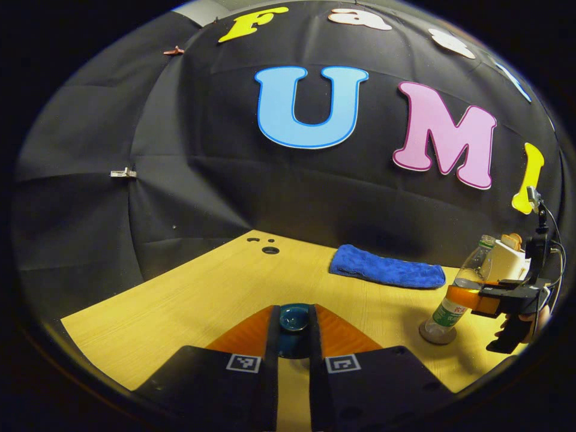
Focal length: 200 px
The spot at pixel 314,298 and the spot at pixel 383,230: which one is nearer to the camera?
The spot at pixel 314,298

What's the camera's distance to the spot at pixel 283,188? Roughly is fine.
23 inches

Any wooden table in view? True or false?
True

